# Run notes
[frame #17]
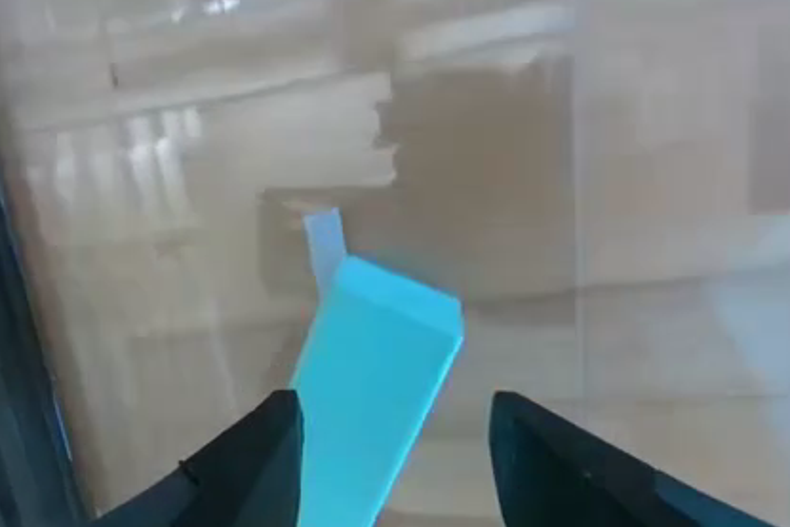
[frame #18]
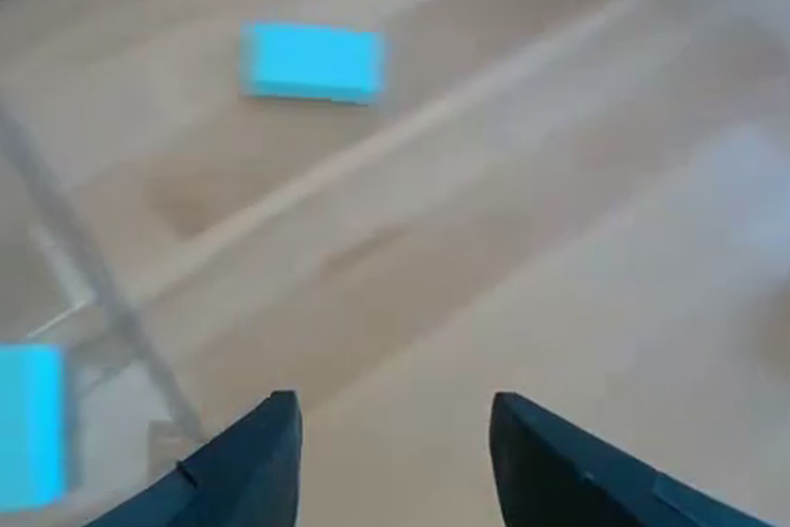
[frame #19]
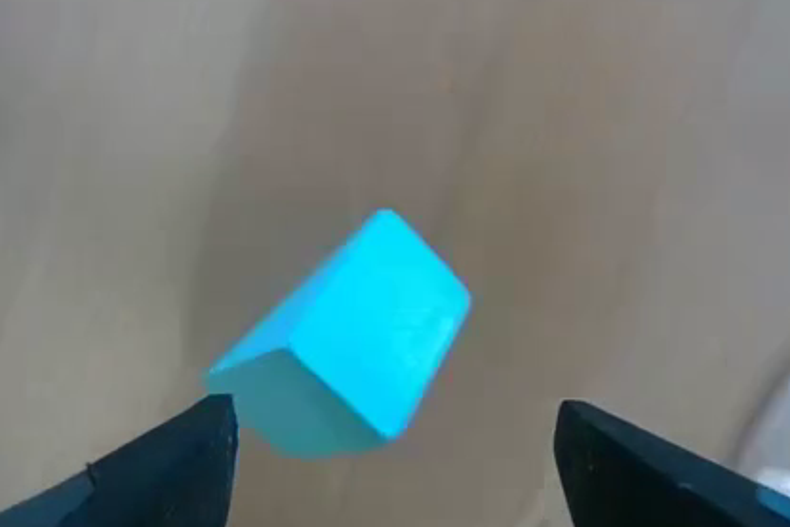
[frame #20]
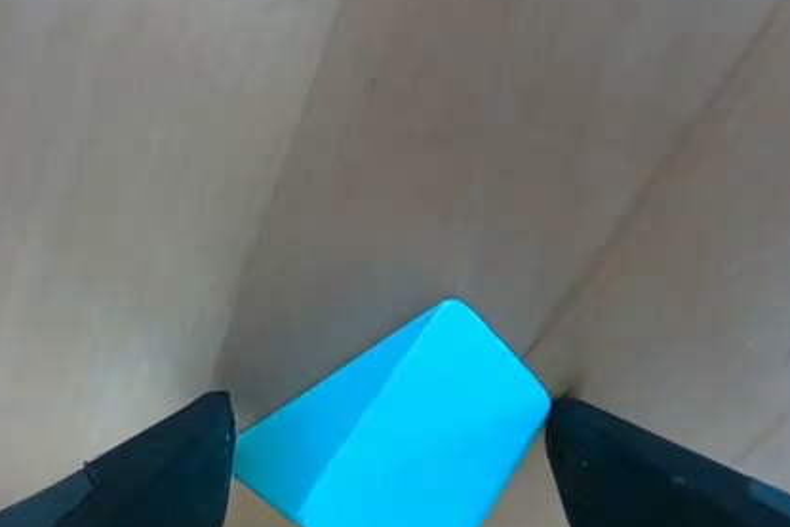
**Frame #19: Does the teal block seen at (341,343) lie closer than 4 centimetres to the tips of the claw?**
Yes

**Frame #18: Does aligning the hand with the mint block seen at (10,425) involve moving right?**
No

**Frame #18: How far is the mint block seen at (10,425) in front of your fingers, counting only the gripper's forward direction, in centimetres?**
Roughly 10.9 centimetres.

